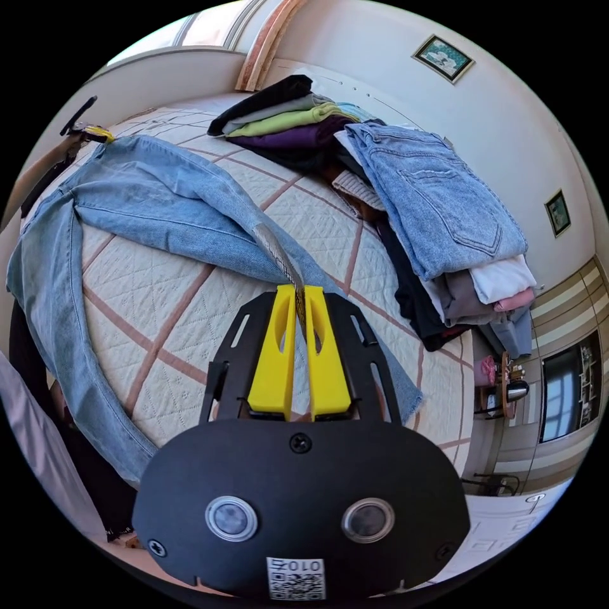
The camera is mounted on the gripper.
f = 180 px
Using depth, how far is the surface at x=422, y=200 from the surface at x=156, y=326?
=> around 36.1 cm
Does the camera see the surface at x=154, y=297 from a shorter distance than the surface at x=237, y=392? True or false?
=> false
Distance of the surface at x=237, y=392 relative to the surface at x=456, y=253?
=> around 26.3 cm
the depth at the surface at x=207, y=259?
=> around 18.5 cm
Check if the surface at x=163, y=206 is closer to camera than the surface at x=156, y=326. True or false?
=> false
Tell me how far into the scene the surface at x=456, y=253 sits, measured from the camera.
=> around 16.8 cm
